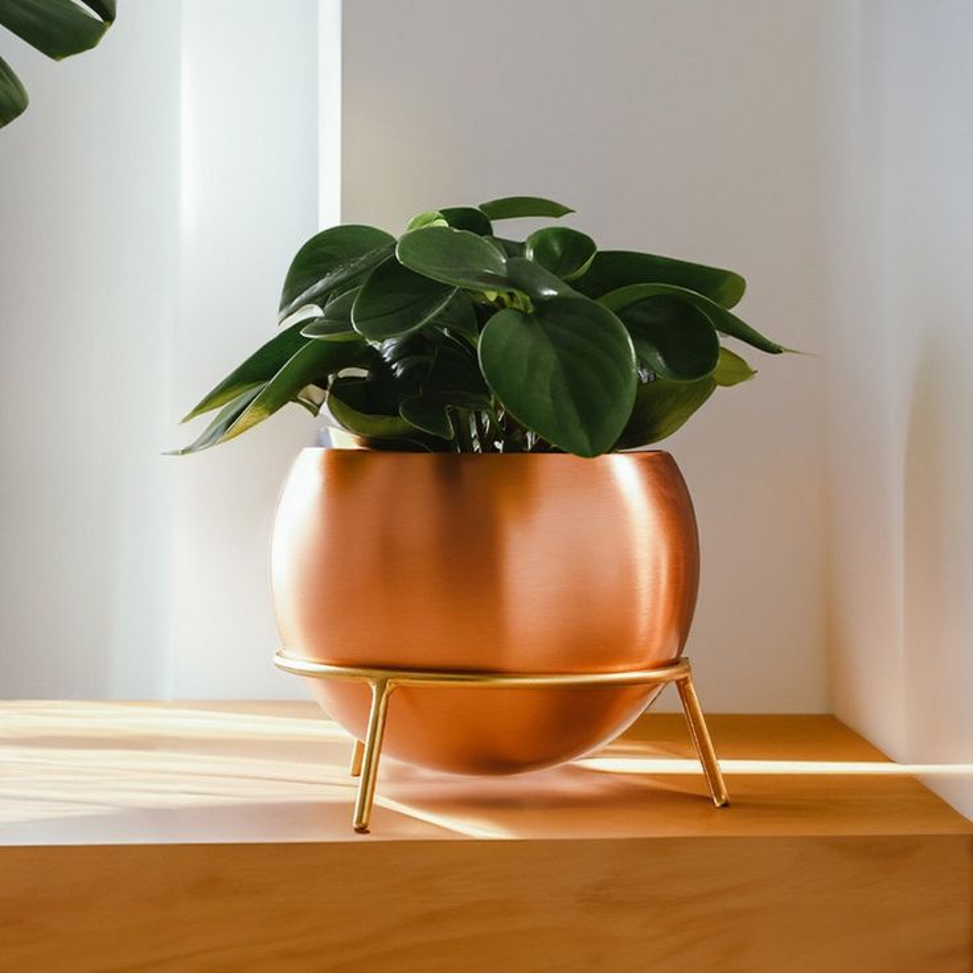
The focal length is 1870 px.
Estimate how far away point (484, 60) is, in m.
1.053
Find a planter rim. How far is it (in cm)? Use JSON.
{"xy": [495, 454], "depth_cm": 77.5}
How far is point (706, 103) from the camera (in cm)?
105.9
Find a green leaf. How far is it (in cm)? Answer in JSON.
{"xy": [698, 302], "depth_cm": 78.0}
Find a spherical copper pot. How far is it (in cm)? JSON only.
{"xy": [485, 592], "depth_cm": 76.0}
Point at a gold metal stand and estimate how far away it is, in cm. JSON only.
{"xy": [460, 678], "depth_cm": 76.1}
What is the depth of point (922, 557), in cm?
87.5
